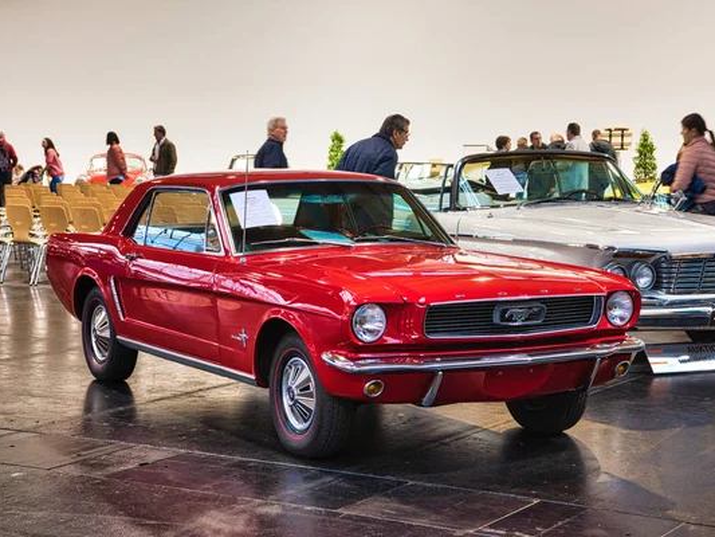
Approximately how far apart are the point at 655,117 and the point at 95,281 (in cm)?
2441

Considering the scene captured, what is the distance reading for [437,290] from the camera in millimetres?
5364

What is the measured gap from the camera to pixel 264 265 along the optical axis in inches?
235

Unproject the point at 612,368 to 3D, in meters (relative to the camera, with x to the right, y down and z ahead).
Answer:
(1.26, 0.50, 5.90)

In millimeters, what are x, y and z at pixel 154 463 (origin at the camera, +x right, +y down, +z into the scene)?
(-965, 930, 5670)

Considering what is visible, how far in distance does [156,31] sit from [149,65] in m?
1.04

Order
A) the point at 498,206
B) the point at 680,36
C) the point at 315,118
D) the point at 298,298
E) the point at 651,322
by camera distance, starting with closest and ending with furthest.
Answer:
the point at 298,298, the point at 651,322, the point at 498,206, the point at 680,36, the point at 315,118

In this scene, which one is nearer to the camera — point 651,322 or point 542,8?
point 651,322

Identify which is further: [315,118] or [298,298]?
[315,118]

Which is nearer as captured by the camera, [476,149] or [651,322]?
[651,322]

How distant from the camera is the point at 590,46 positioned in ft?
98.4

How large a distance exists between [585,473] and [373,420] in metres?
1.49

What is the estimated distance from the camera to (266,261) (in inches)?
239

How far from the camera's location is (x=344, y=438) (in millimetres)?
5566

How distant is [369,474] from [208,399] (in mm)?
2061

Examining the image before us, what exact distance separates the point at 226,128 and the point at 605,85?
11671 millimetres

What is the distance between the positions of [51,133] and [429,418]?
3308 cm

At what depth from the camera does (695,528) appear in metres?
4.64

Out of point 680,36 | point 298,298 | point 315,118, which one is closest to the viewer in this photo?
point 298,298

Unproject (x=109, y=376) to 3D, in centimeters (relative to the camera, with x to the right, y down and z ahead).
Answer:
(-161, 70, 771)

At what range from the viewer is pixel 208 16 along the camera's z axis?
115ft

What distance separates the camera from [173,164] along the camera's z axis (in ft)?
71.3

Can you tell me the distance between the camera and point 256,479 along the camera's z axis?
17.6ft
